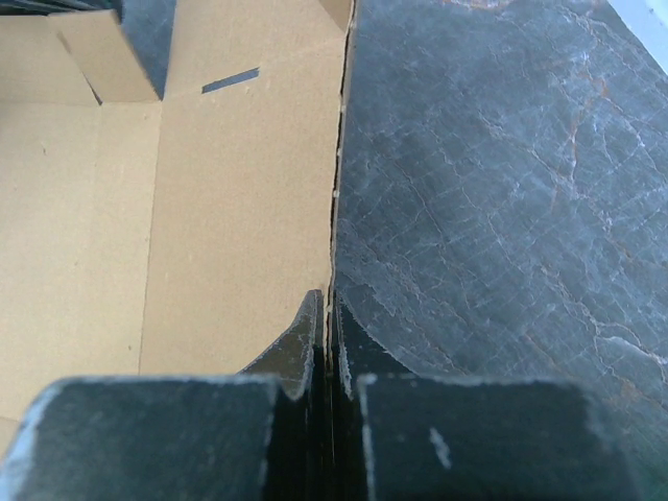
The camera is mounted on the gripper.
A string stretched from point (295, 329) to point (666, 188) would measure 11.4 in.
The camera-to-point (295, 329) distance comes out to 4.2 in.
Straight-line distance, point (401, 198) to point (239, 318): 5.8 in.
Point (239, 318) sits 8.8 in from the camera.
